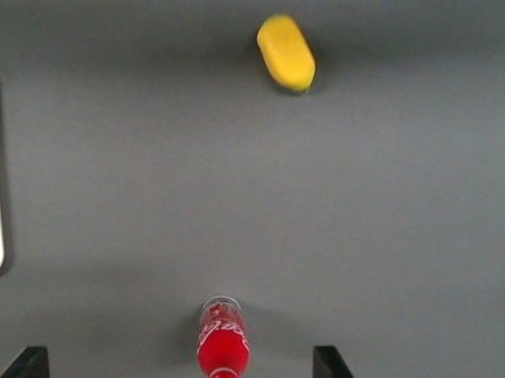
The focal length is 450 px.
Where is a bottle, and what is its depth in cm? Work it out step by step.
Position in the image: (223, 351)
Endpoints: (197, 352), (248, 352)
Size in pixels = 248 - 197 = 51 px
Real size ≈ 5.0 cm
Distance = focal length × real size / size in pixels = 450 × 5.0 / 51 = 44.1 cm
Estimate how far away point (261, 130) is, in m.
0.531
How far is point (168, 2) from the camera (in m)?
0.518
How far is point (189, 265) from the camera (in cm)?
55.0
